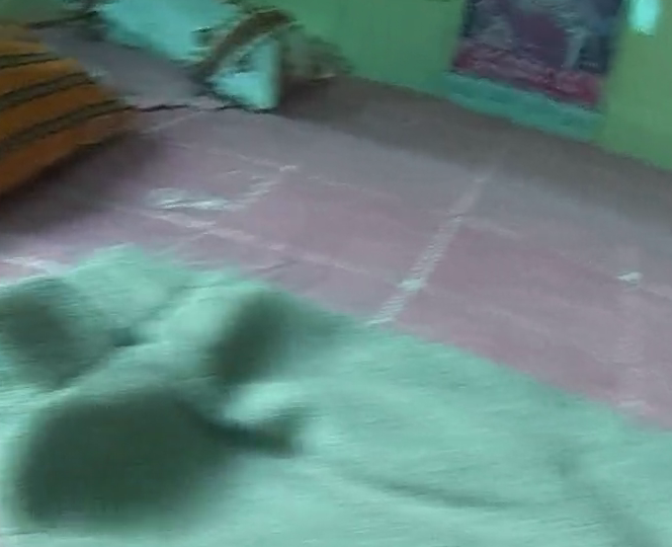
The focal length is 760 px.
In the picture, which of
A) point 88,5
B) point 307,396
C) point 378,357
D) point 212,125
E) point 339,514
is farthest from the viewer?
point 88,5

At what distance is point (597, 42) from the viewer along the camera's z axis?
180.6 centimetres

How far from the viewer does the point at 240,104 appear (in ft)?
2.94

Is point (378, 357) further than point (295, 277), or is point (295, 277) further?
point (295, 277)

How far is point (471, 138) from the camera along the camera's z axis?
1037 mm

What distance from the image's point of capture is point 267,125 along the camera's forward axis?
824mm

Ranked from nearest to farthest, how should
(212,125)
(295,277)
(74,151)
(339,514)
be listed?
1. (339,514)
2. (295,277)
3. (74,151)
4. (212,125)

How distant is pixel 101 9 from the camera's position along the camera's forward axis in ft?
2.98

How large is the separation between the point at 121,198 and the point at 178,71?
413mm

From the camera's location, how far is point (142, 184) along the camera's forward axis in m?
0.58

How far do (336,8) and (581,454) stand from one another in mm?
1828

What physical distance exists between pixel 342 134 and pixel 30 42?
14.82 inches

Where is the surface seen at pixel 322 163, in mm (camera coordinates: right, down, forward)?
(-12, -104, 713)

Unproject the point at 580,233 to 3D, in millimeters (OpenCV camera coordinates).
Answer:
(226, -44, 687)

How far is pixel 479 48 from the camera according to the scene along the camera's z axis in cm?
189.4

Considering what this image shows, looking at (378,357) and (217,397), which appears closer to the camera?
(217,397)

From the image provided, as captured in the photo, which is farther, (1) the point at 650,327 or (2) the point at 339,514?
(1) the point at 650,327

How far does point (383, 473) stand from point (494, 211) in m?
0.45

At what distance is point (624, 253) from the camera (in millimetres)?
661

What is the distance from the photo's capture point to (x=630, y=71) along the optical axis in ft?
5.92

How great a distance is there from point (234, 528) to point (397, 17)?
187.2 centimetres

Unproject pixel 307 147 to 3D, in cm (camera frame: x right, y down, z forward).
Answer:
(-2.8, -12.8, 76.1)

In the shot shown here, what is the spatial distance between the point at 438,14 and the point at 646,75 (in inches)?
21.37
